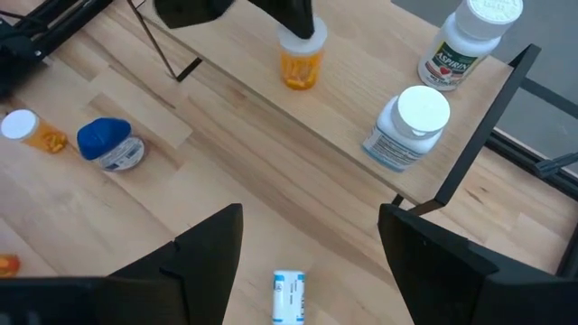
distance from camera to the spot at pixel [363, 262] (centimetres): 40.1
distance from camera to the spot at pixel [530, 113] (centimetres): 134.7
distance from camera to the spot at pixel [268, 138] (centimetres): 46.0
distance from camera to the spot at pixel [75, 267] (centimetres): 40.2
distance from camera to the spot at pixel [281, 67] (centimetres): 32.8
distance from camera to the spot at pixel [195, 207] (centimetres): 42.7
